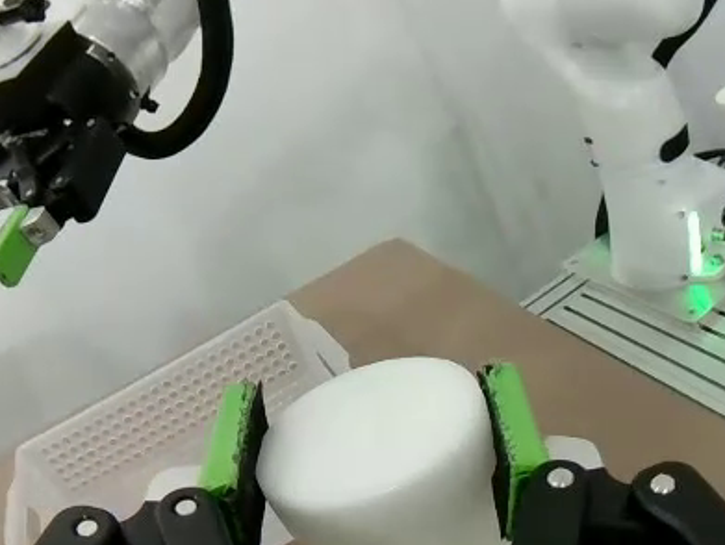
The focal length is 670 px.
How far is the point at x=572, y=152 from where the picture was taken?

approximately 155.3 cm

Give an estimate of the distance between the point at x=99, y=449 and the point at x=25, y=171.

approximately 31.6 cm

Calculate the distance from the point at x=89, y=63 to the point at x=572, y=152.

approximately 136.6 cm

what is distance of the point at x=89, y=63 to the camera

approximately 37.6 cm

